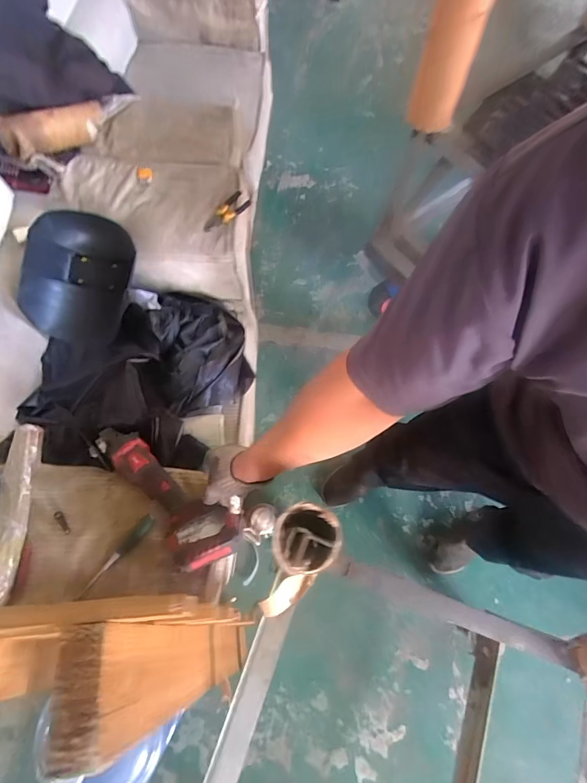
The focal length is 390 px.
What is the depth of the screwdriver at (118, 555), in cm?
73.7
